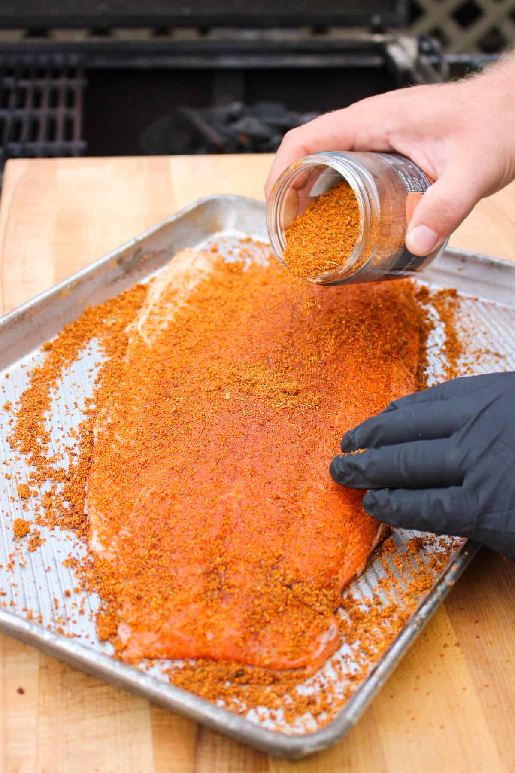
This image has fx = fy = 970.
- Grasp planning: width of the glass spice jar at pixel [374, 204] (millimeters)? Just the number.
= 78
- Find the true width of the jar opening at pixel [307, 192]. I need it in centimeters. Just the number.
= 6
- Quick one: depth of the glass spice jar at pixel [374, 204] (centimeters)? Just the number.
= 53
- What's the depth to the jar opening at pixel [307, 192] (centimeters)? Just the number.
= 59
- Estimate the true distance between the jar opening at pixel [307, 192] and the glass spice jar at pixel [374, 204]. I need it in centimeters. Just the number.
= 7
